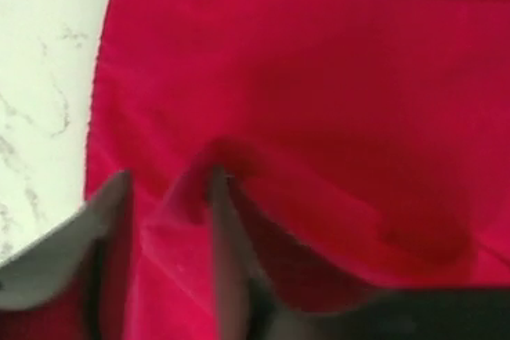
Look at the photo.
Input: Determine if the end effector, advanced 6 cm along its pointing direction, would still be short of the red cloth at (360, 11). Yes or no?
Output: no
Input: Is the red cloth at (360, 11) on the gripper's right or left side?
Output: right
